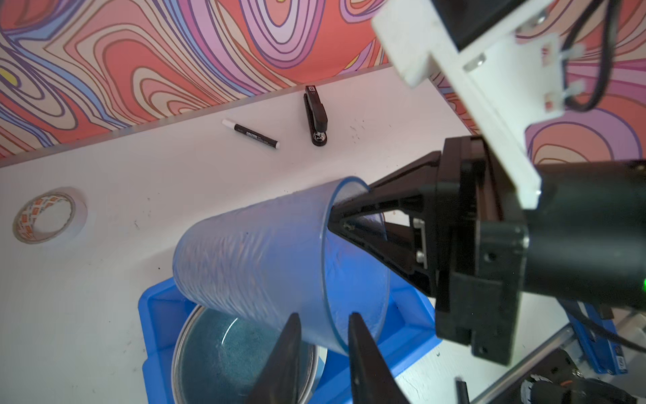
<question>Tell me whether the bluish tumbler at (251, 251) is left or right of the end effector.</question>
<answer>For the bluish tumbler at (251, 251), it's left.</answer>
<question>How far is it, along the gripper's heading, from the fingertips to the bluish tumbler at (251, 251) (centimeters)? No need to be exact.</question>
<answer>Looks like 4 centimeters.</answer>
